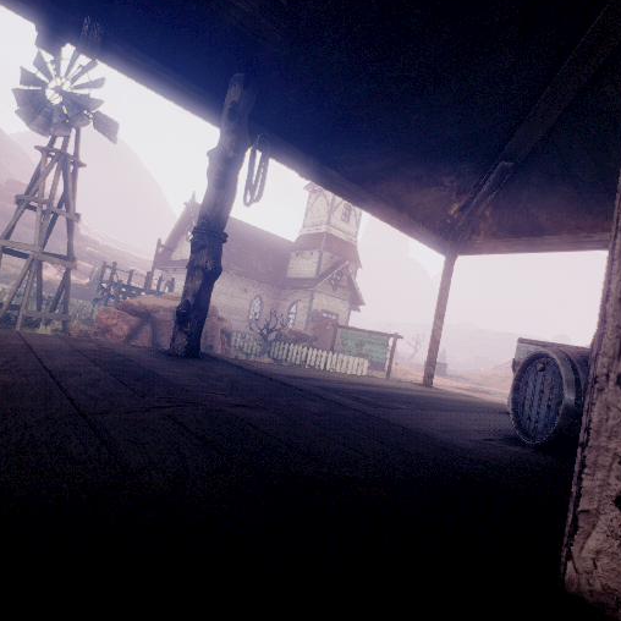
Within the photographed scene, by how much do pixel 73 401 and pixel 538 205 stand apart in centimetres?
576

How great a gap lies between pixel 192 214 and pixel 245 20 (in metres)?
30.4

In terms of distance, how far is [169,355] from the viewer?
3.57 metres

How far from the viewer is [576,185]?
4543 millimetres

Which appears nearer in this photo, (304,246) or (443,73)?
(443,73)

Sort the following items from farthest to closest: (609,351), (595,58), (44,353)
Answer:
(595,58)
(44,353)
(609,351)

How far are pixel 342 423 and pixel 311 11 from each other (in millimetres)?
3160

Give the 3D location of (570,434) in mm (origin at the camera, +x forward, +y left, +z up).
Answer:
(2041, -1441, -690)

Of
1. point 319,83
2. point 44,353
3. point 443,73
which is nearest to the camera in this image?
point 44,353

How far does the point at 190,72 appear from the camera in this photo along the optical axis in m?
4.04

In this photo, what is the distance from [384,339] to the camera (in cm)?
1681

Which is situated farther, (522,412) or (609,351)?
(522,412)

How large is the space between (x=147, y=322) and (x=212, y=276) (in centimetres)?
843

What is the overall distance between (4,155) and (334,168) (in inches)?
3658

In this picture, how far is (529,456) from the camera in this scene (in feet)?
6.44

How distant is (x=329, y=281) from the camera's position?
1173 inches

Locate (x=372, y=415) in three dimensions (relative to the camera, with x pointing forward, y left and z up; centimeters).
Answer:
(231, -38, -63)

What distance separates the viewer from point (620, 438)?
643 mm

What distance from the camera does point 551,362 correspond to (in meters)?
2.26

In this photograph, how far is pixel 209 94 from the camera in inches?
162

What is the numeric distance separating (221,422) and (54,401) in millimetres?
565

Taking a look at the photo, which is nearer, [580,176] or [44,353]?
[44,353]

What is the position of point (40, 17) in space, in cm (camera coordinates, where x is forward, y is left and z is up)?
(327, 207, 226)
